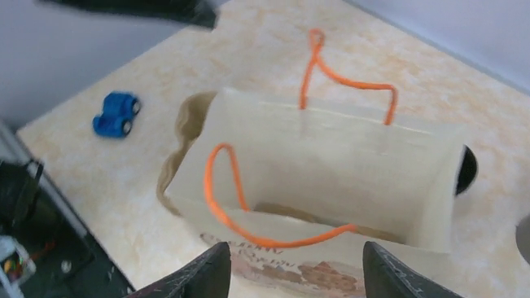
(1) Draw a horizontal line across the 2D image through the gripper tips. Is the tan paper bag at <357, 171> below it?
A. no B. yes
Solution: A
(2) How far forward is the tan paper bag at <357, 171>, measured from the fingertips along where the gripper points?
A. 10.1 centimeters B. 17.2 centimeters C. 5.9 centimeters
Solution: B
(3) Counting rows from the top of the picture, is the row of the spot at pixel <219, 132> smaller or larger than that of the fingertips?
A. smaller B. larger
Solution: A
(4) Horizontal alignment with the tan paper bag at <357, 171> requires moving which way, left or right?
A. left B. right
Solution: B
